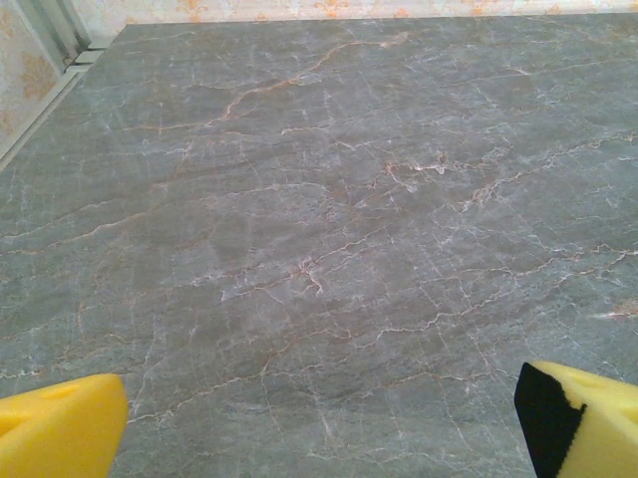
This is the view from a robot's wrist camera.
The z-distance from the camera to point (210,369) is 17.5 cm.
distance from point (210,369) to point (315,321) is roughly 5.2 cm
From the viewpoint of this photo, point (385,77) is 31.4 cm away.
